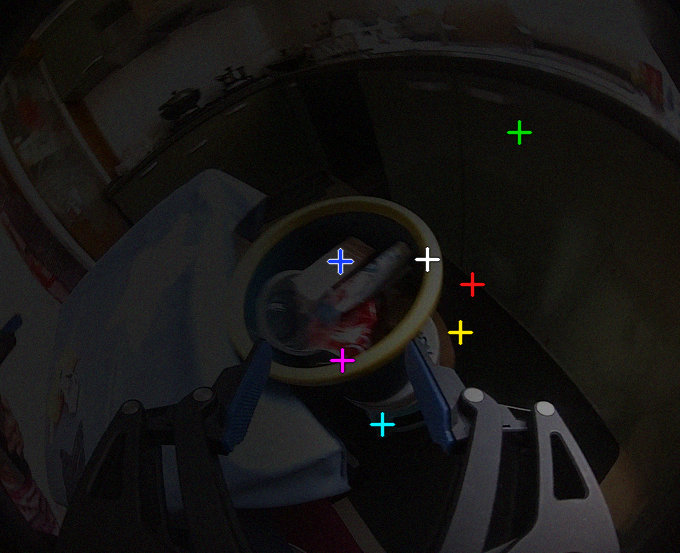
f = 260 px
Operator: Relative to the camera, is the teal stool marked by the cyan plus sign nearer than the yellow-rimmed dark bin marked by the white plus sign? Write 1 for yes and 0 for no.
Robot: 0
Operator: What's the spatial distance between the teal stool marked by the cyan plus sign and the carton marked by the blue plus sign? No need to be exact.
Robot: 48 cm
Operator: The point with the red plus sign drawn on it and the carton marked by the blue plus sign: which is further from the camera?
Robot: The point with the red plus sign drawn on it
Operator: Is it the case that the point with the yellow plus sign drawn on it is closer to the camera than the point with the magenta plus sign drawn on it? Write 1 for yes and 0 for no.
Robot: 0
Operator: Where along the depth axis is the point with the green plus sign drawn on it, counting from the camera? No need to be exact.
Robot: 33 cm
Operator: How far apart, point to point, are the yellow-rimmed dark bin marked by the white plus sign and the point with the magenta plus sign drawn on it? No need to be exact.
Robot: 12 cm
